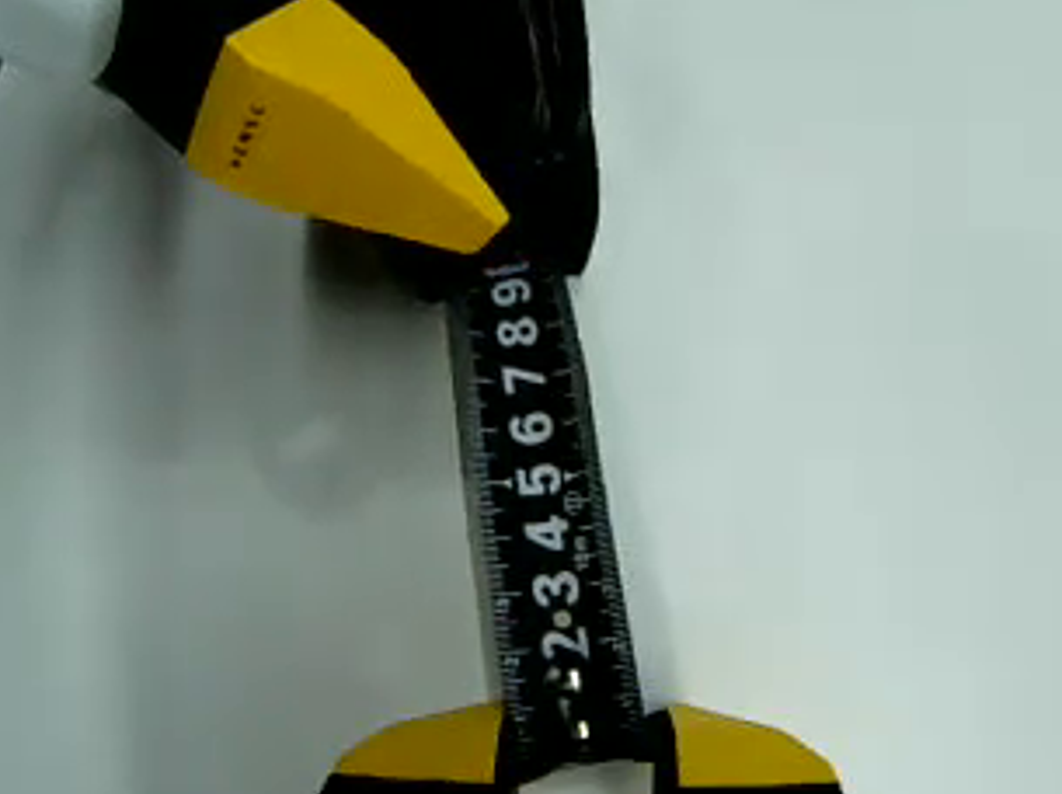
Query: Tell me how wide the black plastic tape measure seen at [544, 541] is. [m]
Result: roughly 0.023 m
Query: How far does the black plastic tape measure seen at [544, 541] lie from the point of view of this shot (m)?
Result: roughly 0.119 m
